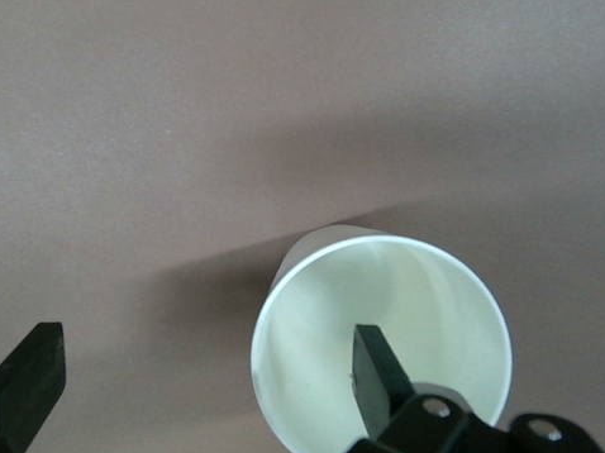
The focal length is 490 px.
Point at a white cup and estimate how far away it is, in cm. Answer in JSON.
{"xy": [343, 277], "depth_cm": 22.5}
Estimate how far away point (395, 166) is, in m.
0.224
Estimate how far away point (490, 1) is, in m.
0.220
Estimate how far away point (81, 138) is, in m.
0.230
